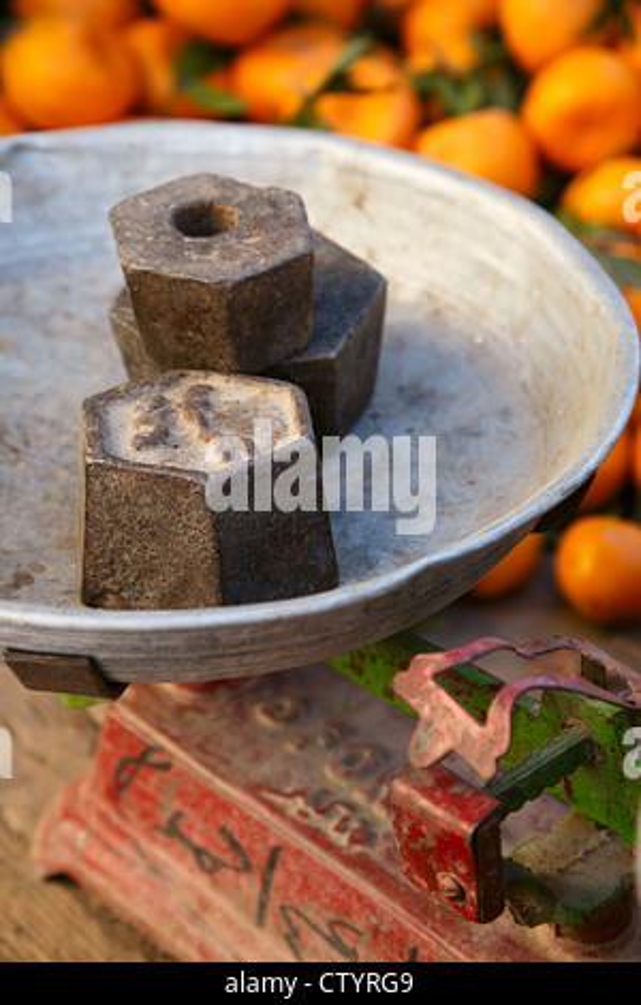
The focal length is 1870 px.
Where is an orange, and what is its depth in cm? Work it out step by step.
Location: (486, 148)
Edge pixels: (424, 129), (539, 165)
Size in the image = √((539 - 424)² + (165 - 129)²) = 121 px
Physical size ≈ 5.9 cm
Distance = focal length × physical size / size in the image = 1870 × 5.9 / 121 = 91.2 cm
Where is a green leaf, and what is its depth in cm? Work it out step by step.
Location: (334, 84)
Edge pixels: (300, 127), (368, 37)
Size in the image = √((368 - 300)² + (127 - 37)²) = 113 px
Physical size ≈ 5.7 cm
Distance = focal length × physical size / size in the image = 1870 × 5.7 / 113 = 94.3 cm
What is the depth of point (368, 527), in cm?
67.0
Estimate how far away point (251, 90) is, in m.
0.976
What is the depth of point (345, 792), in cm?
74.5
